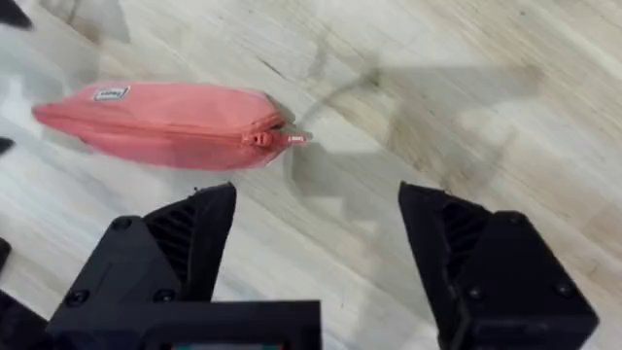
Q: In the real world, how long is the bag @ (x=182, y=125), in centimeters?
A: About 23.1 cm
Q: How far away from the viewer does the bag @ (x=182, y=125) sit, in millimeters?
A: About 319 mm
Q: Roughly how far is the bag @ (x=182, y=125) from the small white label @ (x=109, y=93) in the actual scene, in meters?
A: About 0.103 m
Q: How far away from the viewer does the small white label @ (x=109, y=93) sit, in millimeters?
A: About 358 mm
